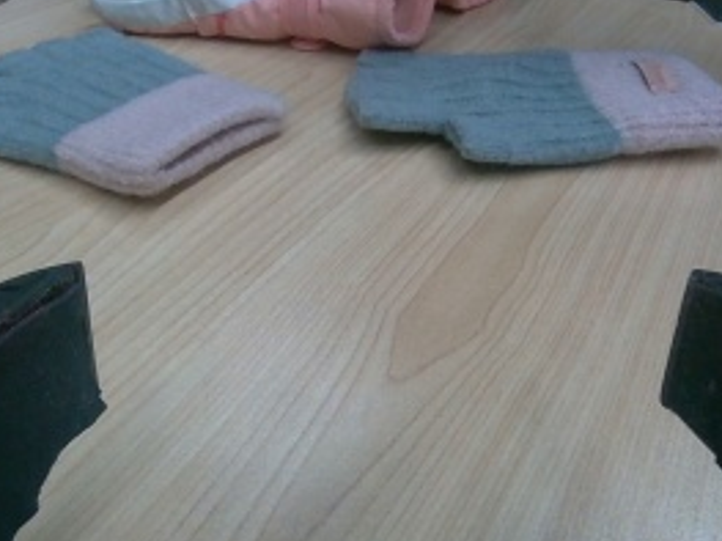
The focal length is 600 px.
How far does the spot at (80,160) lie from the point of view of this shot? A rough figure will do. The spot at (80,160) lies at roughly 217 mm from the camera.
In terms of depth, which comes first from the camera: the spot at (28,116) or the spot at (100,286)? In this photo, of the spot at (28,116) and the spot at (100,286), the one closer to the camera is the spot at (100,286).
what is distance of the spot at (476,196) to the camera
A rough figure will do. Seen from the camera, the spot at (476,196) lies at a depth of 223 mm.
